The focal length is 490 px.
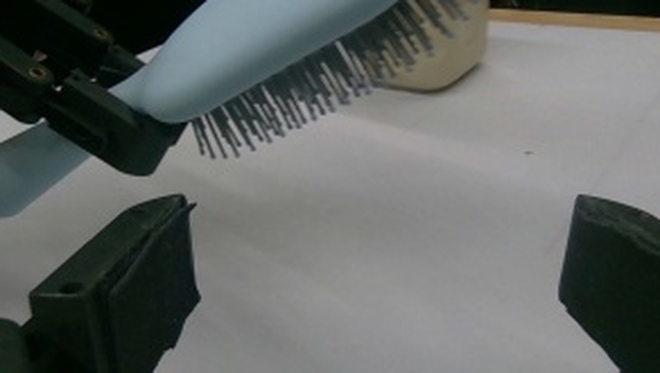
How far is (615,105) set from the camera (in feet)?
0.993

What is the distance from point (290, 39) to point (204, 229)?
150mm

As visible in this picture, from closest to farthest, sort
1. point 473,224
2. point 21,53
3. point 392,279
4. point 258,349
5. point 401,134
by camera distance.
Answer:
point 21,53 → point 258,349 → point 392,279 → point 473,224 → point 401,134

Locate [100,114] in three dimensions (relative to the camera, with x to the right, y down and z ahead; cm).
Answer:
(-7.8, -2.5, 17.0)

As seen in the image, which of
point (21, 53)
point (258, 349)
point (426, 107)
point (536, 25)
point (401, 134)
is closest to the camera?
point (21, 53)

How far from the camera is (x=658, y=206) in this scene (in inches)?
8.67

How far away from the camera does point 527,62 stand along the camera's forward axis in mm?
379

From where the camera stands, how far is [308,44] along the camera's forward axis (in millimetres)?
143

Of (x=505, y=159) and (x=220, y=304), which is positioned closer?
(x=220, y=304)

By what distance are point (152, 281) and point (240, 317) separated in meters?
0.136

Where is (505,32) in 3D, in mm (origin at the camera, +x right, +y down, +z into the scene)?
(156, -137, 441)

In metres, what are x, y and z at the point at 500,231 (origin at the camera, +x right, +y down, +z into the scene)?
(0.079, 0.021, 0.225)

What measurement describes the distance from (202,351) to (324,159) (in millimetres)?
147

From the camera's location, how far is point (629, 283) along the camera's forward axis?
78mm

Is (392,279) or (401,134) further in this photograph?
(401,134)

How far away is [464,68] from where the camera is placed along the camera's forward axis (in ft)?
1.181

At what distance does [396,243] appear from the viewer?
9.05 inches

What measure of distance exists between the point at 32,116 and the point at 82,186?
17.0 cm

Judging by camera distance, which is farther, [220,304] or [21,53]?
[220,304]

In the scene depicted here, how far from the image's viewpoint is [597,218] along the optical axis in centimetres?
8.7

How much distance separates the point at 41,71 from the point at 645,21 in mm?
508

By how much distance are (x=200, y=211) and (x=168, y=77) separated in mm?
135

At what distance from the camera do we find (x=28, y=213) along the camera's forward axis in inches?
12.11
